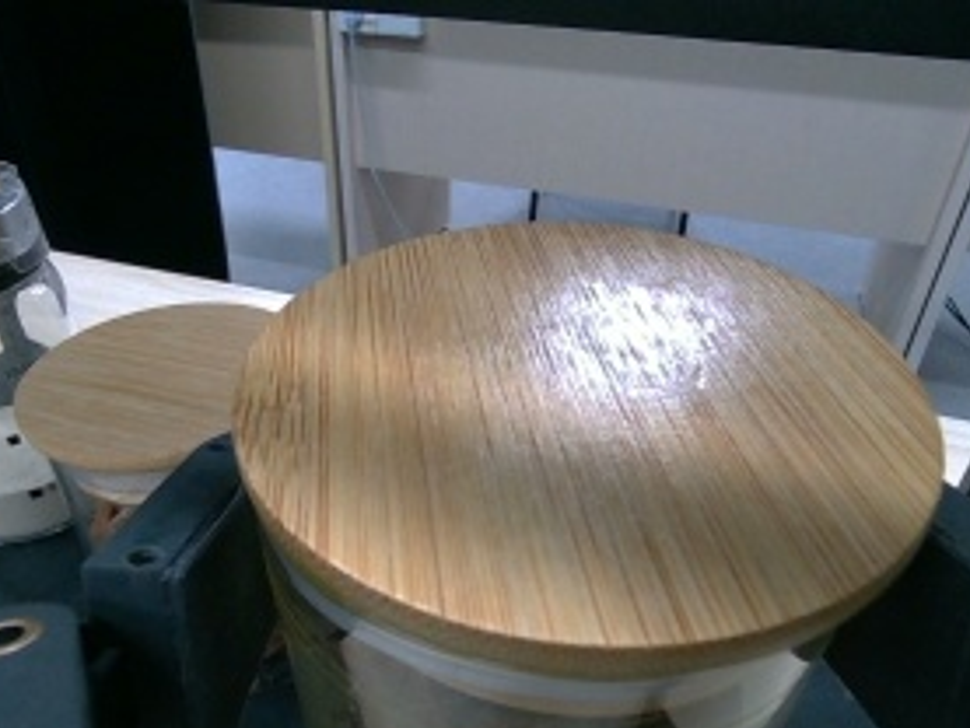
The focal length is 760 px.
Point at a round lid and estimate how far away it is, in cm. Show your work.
Position in the image: (586, 428)
Opposite edges: (236, 451), (936, 451)
Span in pixels = 936 - 236 = 700 px
Actual span: about 5.2 cm
Distance from the camera = focal length * actual span / span in pixels = 760 * 5.2 / 700 = 5.6 cm
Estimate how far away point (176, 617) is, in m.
0.064
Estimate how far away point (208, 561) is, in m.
0.068
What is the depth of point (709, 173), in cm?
141.1
